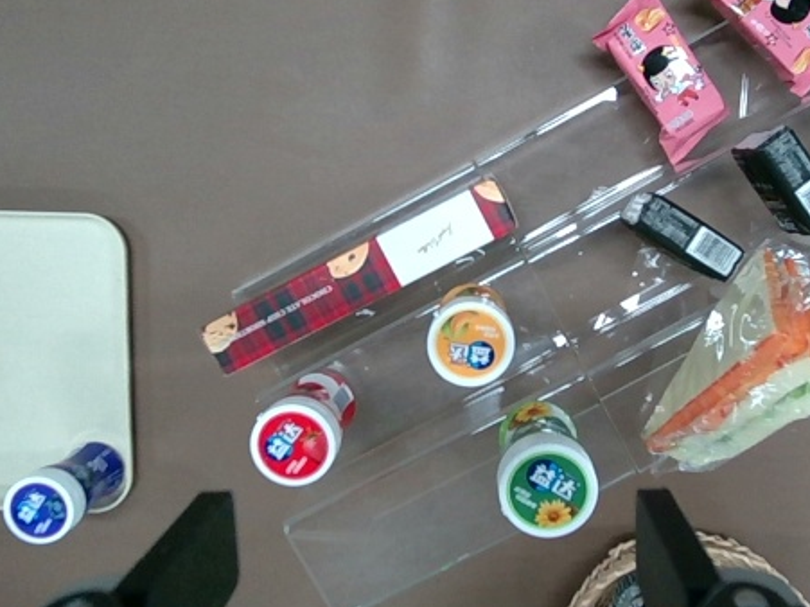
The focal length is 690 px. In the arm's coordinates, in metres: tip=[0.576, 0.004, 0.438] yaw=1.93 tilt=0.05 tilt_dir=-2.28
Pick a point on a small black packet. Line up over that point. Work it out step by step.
Small black packet: at (651, 214)
Spot straight below the gripper: (483, 306)
Error right in the image: about 0.109 m
Error up in the image: about 0.055 m
Image right, in the arm's axes = (cos(yaw), sin(yaw)) = (cos(1.93), sin(1.93)) = (-0.352, 0.936)
Image up, in the arm's axes = (-sin(yaw), cos(yaw)) = (-0.936, -0.352)
Move = error right * image right + error up * image up = 0.109 * (-0.352, 0.936) + 0.055 * (-0.936, -0.352) = (-0.090, 0.083) m
Goal = tip + move = (0.576, 0.004) + (-0.090, 0.083) = (0.486, 0.087) m
Distance to move = sqrt((-0.090)^2 + 0.083^2) = 0.122 m
Lined up to begin with (within 0.02 m)? 0.122 >= 0.02, so no
